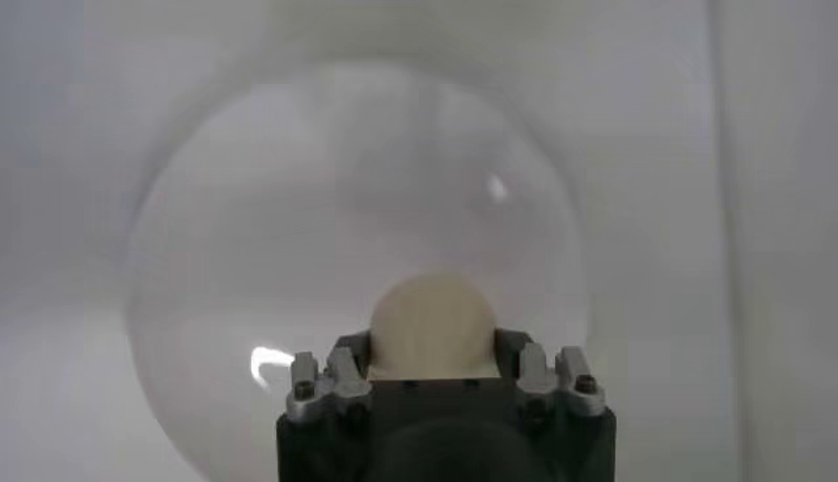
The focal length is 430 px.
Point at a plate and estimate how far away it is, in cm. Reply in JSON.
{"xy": [235, 263], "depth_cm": 30.3}
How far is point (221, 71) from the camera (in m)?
0.316
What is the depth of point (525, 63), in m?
0.345
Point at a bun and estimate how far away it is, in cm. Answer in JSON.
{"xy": [432, 325], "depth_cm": 22.7}
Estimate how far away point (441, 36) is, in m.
0.338
